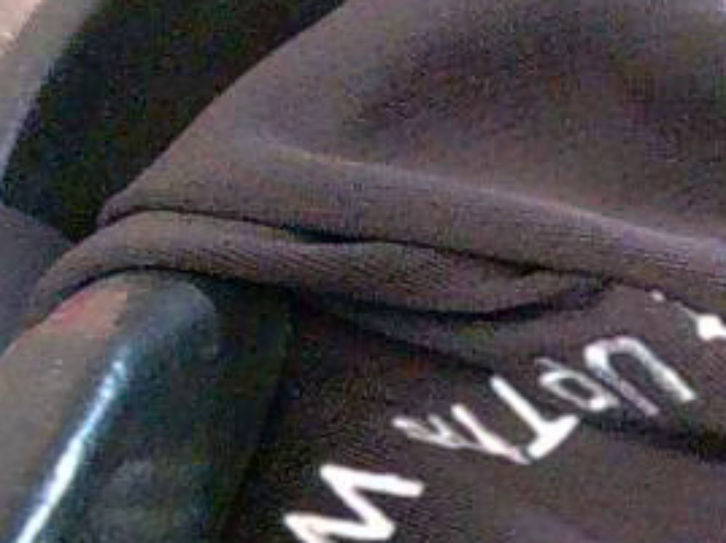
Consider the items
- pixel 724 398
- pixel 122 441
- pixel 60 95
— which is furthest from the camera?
pixel 60 95

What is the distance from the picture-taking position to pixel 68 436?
68mm

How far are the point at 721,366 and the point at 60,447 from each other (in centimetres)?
5.8

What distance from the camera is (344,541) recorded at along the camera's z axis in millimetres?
98

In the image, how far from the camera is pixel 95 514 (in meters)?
0.07

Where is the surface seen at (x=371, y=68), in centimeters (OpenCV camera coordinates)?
(0.1, -2.0, 11.2)

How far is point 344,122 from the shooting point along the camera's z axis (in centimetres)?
11.0

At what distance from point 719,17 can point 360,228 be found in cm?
4.8

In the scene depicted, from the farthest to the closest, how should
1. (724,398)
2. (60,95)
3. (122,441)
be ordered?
(60,95), (724,398), (122,441)

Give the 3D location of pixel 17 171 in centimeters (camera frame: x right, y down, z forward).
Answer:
(-5.7, -1.7, 19.4)

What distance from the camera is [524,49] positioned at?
11.3 centimetres

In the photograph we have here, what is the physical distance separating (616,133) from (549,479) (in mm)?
40

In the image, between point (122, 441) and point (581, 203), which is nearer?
point (122, 441)

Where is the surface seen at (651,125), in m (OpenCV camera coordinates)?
(0.031, -0.016, 0.116)

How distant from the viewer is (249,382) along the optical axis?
9.9 cm

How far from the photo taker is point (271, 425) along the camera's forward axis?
0.339 feet

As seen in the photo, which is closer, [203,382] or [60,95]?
[203,382]

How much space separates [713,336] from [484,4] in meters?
0.04

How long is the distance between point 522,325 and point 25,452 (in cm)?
4.8

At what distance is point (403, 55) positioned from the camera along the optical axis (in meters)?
0.11

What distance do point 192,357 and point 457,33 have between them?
46 mm

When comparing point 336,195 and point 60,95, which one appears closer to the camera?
point 336,195

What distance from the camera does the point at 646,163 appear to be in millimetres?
116
